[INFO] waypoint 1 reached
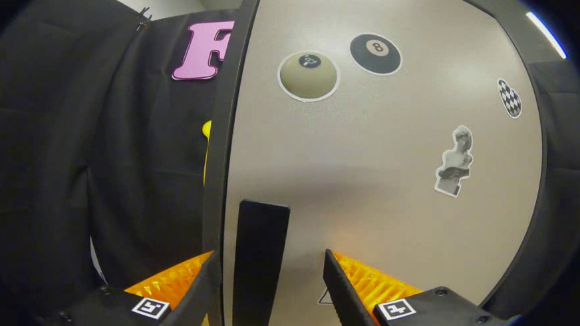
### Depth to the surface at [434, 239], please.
14 centimetres

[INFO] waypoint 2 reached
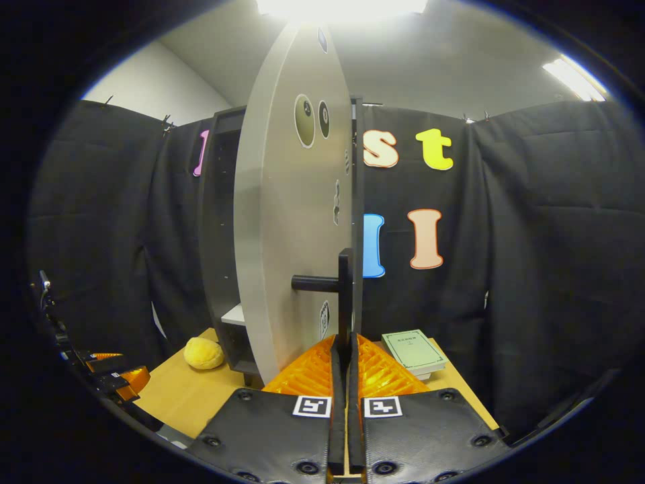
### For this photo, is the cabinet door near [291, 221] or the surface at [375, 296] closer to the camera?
the cabinet door near [291, 221]

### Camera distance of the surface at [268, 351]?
10 centimetres

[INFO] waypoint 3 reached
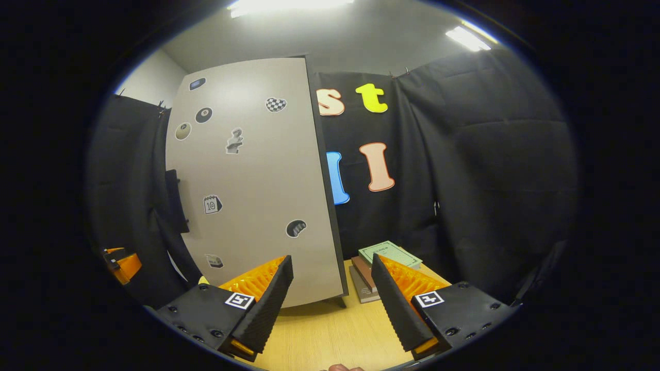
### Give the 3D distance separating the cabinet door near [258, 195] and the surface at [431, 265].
106 centimetres

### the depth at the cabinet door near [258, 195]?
29 centimetres

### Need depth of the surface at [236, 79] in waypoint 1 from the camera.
14 centimetres

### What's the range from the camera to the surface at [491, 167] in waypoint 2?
74 centimetres

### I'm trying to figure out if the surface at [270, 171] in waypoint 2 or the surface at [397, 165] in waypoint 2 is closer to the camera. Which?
the surface at [270, 171] in waypoint 2

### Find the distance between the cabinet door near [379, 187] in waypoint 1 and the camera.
14 centimetres

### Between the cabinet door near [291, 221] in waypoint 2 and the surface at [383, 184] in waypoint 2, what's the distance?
87 centimetres

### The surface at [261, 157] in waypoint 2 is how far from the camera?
9 centimetres

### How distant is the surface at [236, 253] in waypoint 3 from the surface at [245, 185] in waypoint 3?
16 centimetres

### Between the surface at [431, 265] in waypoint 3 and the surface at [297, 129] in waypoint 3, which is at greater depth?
the surface at [431, 265] in waypoint 3

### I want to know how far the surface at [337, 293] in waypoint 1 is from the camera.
10 centimetres

